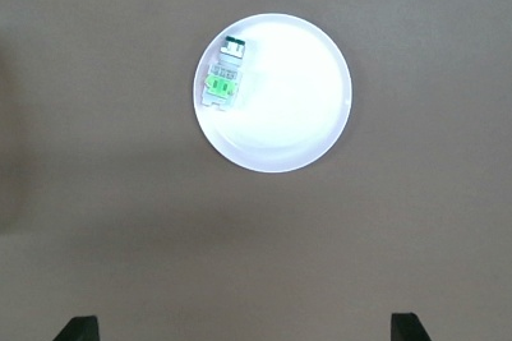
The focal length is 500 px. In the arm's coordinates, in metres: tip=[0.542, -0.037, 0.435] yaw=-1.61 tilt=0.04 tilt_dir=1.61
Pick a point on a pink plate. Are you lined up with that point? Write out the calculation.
Pink plate: pixel (307, 110)
Spot straight below the gripper: (281, 149)
Gap right in the picture ~ 0.031 m
Gap up in the picture ~ 0.047 m
Picture right, in the arm's axes = (cos(yaw), sin(yaw)) = (cos(-1.61), sin(-1.61)) = (-0.039, -0.999)
Picture up, in the arm's axes = (-sin(yaw), cos(yaw)) = (0.999, -0.039)
Move = gap right * picture right + gap up * picture up = 0.031 * (-0.039, -0.999) + 0.047 * (0.999, -0.039) = (0.046, -0.033) m
New position = tip + move = (0.542, -0.037) + (0.046, -0.033) = (0.588, -0.070) m
Distance to move = sqrt(0.046**2 + (-0.033)**2) = 0.057 m
Lined up (within 0.02 m)? 0.057 >= 0.02, so no
